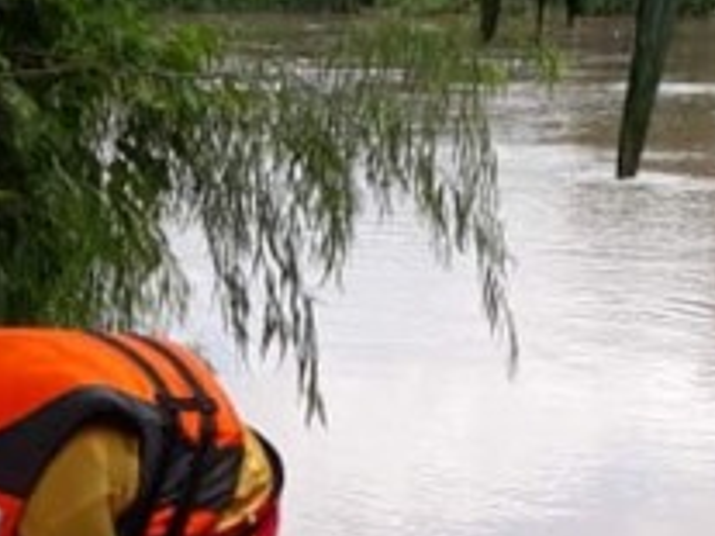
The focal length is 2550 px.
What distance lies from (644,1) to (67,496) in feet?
5.38

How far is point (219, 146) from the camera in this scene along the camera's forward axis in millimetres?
5909

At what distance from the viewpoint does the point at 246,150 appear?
5.99 meters

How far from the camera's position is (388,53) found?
6.40 m

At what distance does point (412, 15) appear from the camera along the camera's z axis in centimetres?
649

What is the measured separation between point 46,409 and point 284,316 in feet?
10.9

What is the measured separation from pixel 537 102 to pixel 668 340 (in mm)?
6559

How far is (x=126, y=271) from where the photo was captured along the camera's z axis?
5.77 metres

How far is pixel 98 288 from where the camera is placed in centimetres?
576

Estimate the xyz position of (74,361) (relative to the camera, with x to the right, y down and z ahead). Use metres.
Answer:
(-0.36, 0.12, 3.23)

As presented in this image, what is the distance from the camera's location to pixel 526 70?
24.0 ft

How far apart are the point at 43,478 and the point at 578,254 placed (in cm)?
1295

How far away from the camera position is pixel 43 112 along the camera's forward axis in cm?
528

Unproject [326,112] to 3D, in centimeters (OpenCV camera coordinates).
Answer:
(-8, -38, 621)

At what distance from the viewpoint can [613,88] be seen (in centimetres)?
2171

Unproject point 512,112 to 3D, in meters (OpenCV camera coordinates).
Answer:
(1.22, -1.23, 20.33)

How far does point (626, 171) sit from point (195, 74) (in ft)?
13.3
